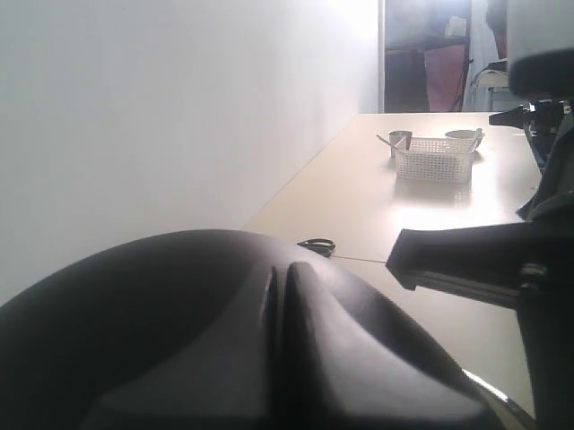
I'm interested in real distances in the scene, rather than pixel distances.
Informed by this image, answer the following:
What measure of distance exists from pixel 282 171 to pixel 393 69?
6.562 ft

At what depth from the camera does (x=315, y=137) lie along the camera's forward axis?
1.207 metres

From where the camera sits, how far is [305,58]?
43.50 inches

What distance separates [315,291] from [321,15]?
1198mm

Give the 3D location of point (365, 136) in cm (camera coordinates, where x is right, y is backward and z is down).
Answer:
(26.3, -144.7, -19.2)

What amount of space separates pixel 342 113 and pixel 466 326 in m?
0.914

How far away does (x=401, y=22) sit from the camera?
8.690 ft

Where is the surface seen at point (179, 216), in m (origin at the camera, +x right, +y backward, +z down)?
(-0.164, -0.688, 0.033)

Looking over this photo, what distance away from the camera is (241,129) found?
33.16 inches

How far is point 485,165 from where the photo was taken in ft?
3.639

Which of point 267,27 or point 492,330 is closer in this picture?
point 492,330

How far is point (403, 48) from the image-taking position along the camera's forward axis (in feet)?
8.900

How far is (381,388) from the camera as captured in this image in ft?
0.198

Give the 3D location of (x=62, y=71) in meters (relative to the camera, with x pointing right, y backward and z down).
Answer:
(-0.243, -0.486, -0.135)

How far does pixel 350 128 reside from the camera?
1.549 m

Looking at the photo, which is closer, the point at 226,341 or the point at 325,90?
the point at 226,341

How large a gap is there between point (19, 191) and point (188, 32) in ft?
1.162

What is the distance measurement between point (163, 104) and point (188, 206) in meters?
0.166

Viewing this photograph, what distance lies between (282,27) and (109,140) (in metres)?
0.558

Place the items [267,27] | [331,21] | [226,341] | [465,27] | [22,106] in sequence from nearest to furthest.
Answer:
1. [226,341]
2. [22,106]
3. [267,27]
4. [331,21]
5. [465,27]

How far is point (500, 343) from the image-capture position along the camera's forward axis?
571 mm

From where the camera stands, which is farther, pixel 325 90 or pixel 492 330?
pixel 325 90

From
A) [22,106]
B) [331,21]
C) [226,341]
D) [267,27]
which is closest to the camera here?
[226,341]
